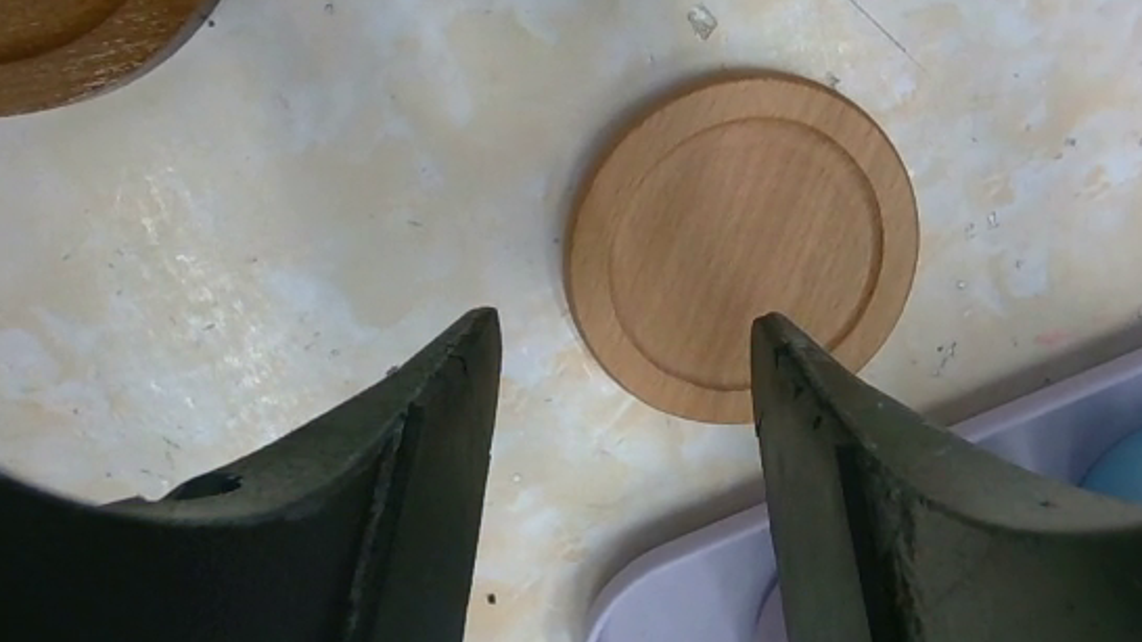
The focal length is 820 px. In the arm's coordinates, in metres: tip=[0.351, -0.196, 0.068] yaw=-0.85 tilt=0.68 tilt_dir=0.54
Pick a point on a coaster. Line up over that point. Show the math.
Coaster: at (758, 197)
Spot straight below the gripper: (601, 270)
Gap right in the picture ≈ 0.038 m
Gap up in the picture ≈ 0.016 m
Picture right, in the arm's axes = (cos(yaw), sin(yaw)) = (cos(-0.85), sin(-0.85)) = (0.660, -0.751)
Picture up, in the arm's axes = (-sin(yaw), cos(yaw)) = (0.751, 0.660)
Move = gap right × picture right + gap up × picture up = 0.038 × (0.660, -0.751) + 0.016 × (0.751, 0.660) = (0.037, -0.018) m
New position = tip + move = (0.351, -0.196) + (0.037, -0.018) = (0.388, -0.214) m
Length of the move = √(0.037² + (-0.018)²) = 0.041 m
Lined up before the move (within 0.02 m)? 0.041 ≥ 0.02, so no
